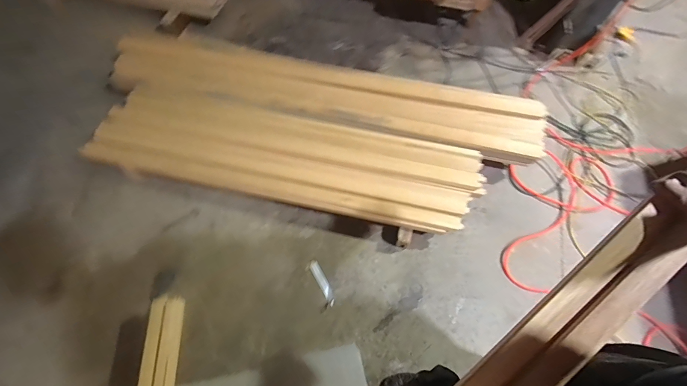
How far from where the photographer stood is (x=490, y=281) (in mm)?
1311

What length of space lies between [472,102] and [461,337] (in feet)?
3.35

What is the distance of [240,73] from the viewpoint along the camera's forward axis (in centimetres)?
149.0

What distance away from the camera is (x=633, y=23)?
63.48 inches

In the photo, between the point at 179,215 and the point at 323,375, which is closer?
the point at 323,375

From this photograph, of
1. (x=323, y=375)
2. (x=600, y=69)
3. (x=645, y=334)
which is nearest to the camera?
(x=323, y=375)

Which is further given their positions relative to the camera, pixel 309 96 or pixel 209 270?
pixel 309 96

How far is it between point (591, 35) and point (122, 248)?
2518 mm

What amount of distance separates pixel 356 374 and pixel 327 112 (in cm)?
111.8

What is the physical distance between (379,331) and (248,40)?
72.85 inches

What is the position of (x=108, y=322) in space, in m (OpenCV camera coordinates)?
(-0.945, 0.523, 1.249)

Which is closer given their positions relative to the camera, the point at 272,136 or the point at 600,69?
the point at 272,136

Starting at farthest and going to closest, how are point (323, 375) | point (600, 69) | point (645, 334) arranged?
point (600, 69) > point (645, 334) > point (323, 375)

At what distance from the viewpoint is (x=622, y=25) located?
165.3cm

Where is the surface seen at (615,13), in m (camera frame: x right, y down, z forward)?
(1.310, -0.863, 1.491)

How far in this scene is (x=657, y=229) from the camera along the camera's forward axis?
55.8 centimetres

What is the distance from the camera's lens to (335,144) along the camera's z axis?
145.5 cm

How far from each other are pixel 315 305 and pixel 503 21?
1945mm

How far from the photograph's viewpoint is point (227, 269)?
1.30 meters

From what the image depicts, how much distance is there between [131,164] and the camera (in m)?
1.44

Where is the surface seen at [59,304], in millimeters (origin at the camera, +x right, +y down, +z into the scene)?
(-1176, 463, 1284)

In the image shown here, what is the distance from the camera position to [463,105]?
4.706 feet

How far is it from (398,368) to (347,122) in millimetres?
1064
